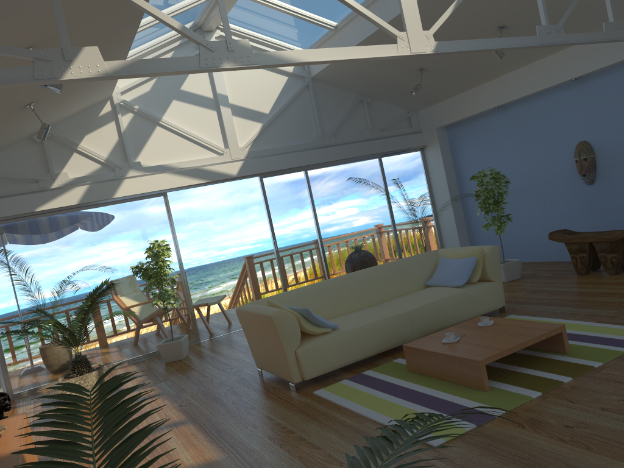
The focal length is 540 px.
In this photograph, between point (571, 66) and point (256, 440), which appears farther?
point (571, 66)

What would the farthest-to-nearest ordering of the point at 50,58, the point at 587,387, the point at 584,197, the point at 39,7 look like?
the point at 584,197 → the point at 39,7 → the point at 587,387 → the point at 50,58

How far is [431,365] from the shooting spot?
3766 mm

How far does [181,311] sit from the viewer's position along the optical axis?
691 cm

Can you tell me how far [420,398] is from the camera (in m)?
3.46

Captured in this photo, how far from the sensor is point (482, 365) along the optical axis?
3.33 metres

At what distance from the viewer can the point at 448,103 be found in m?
8.07

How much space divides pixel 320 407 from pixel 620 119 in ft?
15.8

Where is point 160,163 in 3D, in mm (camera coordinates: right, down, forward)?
(-1929, -904, 6885)

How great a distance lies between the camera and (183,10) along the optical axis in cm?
608

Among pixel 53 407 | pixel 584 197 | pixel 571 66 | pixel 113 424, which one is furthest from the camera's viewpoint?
pixel 584 197

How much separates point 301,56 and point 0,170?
441cm

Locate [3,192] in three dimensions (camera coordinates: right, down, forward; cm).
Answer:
(-344, -46, 604)

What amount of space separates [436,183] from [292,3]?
3.65m

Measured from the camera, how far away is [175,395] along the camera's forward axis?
15.6 ft

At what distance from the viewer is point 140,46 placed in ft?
21.6

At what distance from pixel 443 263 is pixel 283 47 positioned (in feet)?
13.5

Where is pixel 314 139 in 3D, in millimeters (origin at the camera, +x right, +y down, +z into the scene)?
(31, -1384, 7895)

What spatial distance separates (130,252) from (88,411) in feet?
7.51

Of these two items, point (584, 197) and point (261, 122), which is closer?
point (584, 197)

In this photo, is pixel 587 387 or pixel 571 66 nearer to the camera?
pixel 587 387

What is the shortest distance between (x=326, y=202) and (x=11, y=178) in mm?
4037
